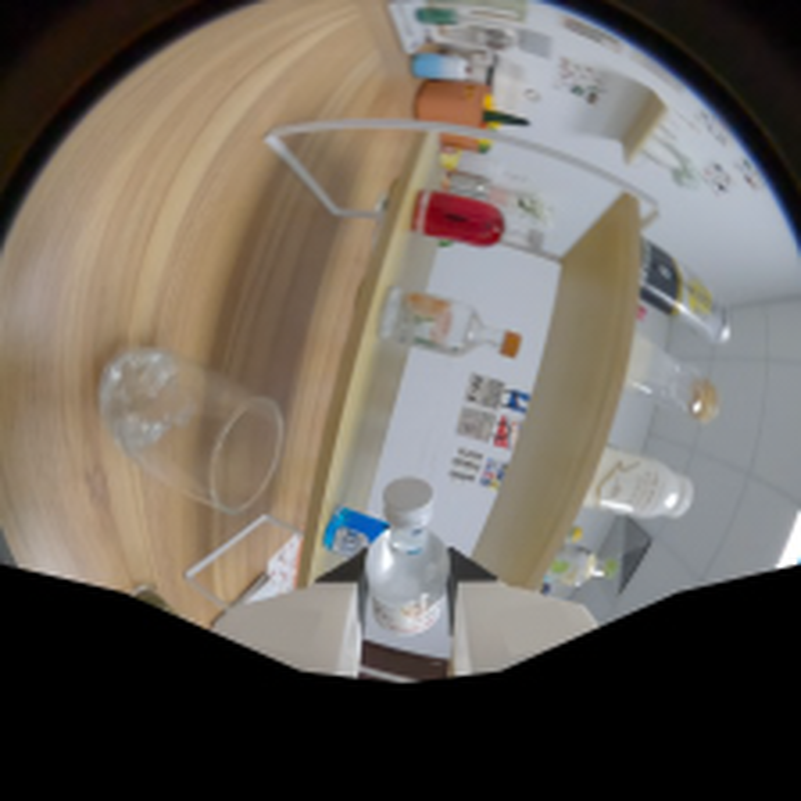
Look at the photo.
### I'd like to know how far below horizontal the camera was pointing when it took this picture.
8 deg

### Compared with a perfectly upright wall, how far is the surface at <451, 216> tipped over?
0 deg

